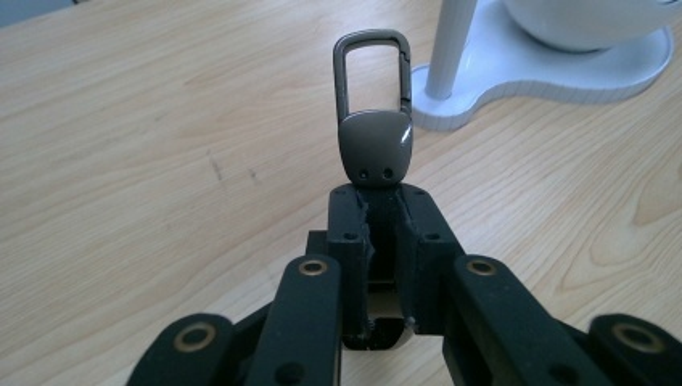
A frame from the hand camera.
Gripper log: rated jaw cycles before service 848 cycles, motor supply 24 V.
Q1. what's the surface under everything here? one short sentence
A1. It's a light wood-grain surface.

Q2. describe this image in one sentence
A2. A black robot gripper holds a shiny dark metal clip above a wood-grain surface, with part of a white object with a wavy-edged base at the top right.

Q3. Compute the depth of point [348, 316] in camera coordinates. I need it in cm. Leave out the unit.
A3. 8.2

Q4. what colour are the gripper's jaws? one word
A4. Black

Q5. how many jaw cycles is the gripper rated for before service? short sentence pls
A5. The gripper is rated for 848 cycles before service.

